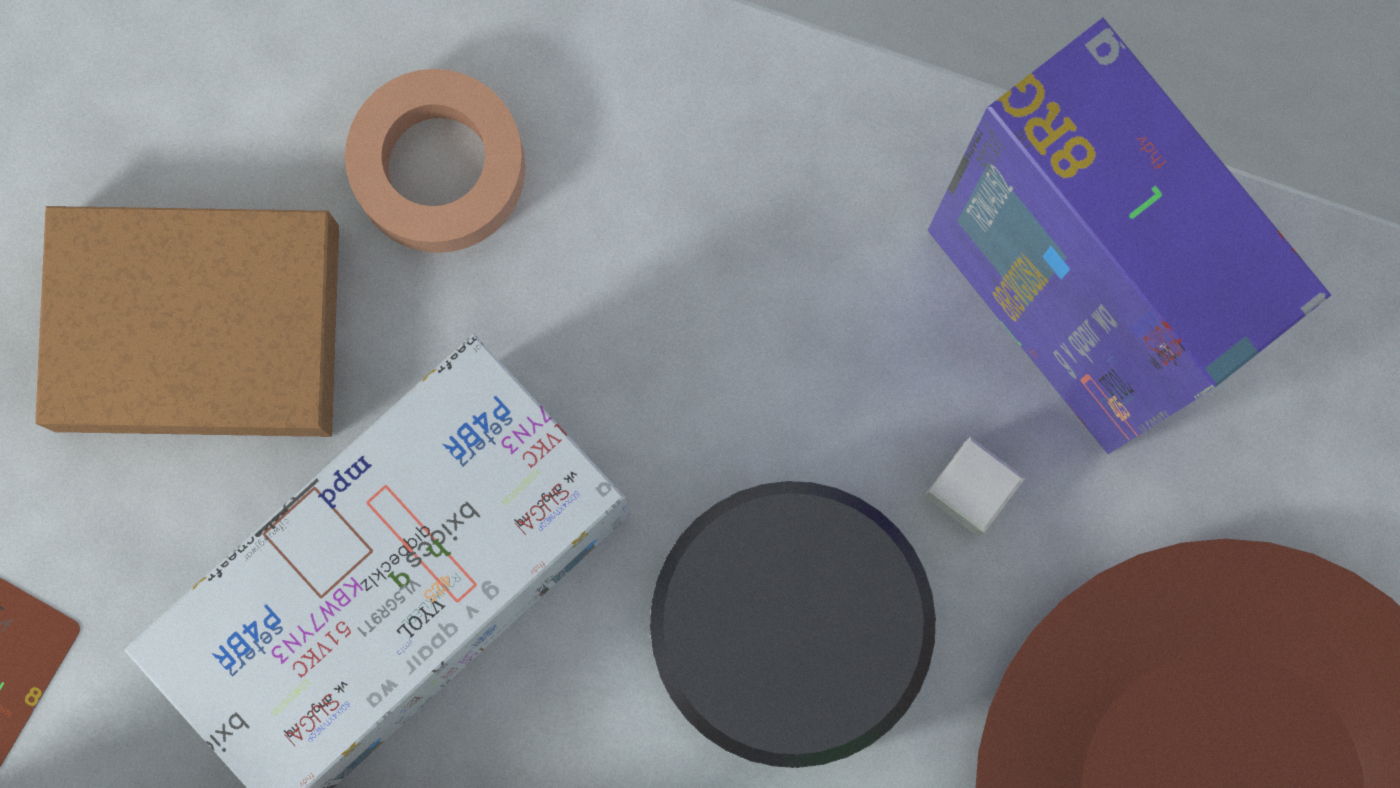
I want to know how far the box seen at [188, 321] is from the camera. Report lengths in meters. Answer: 0.796 m
Give me the direct distance from the box seen at [188, 321] to the can seen at [792, 624]. Report lengths in meters. Answer: 0.204 m
Estimate depth: the can seen at [792, 624]. Report lengths in meters. Answer: 0.777 m
Next, the distance between the surface at [1243, 296] and the surface at [122, 600]. Report lengths in meters. Answer: 0.363 m
Find how much deeper the surface at [1281, 133] is than the surface at [1325, 645] in this image. Report lengths in meters. Answer: 0.722 m
